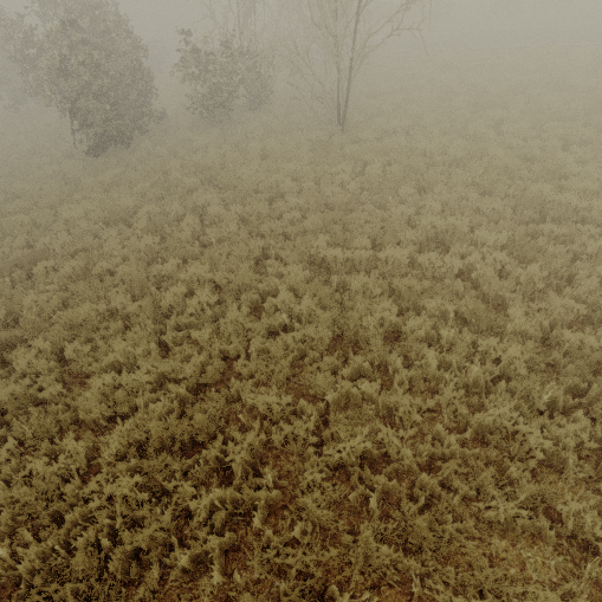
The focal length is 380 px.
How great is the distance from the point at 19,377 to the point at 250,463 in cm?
473

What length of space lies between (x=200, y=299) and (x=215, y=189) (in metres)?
6.30

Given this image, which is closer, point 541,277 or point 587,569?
point 587,569

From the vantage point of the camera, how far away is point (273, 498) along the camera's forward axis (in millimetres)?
4538

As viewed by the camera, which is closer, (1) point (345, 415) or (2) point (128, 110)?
(1) point (345, 415)

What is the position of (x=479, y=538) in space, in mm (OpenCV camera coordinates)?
(1949, 2612, 4152)

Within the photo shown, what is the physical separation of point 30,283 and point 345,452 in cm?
902

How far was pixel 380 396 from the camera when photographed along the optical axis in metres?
5.40

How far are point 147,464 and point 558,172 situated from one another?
11466mm

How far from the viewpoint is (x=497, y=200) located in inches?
346

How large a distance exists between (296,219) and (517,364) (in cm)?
648

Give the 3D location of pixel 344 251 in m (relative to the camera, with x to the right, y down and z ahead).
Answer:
(0.88, -1.01, 7.86)

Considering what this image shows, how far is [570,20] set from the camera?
2915 centimetres

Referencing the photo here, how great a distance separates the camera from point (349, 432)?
193 inches

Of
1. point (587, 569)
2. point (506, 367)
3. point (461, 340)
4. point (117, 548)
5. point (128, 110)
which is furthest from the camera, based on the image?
point (128, 110)

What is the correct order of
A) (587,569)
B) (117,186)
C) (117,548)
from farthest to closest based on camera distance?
(117,186)
(117,548)
(587,569)

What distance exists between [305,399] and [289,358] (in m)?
0.69

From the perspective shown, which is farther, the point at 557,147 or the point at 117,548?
the point at 557,147

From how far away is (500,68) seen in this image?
773 inches

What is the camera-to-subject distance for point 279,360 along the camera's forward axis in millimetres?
5585

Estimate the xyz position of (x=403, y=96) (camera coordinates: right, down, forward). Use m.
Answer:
(4.77, -9.54, 18.27)

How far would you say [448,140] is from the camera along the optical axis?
1294 centimetres

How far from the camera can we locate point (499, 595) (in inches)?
146
